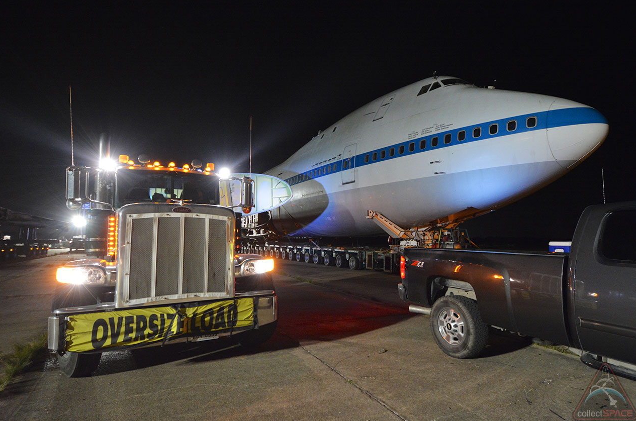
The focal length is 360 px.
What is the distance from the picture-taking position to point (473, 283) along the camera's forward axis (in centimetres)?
473

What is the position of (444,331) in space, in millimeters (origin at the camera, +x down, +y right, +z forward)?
(1777, 1855, 5220)

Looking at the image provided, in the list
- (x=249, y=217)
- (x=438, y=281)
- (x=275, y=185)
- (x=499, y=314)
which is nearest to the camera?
(x=499, y=314)

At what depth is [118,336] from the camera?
13.3ft

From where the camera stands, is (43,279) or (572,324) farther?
(43,279)

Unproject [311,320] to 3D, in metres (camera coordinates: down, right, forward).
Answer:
(2.26, -0.12, 7.35)

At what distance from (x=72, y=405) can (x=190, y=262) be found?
1.87m

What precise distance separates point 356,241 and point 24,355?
20471 mm

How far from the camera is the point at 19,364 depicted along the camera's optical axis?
15.7 feet

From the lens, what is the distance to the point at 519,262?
14.0ft

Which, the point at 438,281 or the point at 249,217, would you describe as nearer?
the point at 438,281

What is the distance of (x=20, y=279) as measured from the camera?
15100mm

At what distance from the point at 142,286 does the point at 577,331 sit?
16.1ft

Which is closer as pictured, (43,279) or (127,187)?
(127,187)

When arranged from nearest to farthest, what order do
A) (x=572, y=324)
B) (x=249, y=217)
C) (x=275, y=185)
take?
(x=572, y=324)
(x=275, y=185)
(x=249, y=217)

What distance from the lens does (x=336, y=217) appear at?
16.8m

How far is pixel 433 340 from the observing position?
232 inches

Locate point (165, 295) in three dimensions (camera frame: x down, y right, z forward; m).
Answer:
(1.06, -1.91, 4.49)

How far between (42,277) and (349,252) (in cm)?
1393

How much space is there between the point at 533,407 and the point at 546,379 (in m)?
0.91

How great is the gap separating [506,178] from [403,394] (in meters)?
8.16

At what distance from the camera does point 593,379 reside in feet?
13.9

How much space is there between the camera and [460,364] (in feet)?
15.7
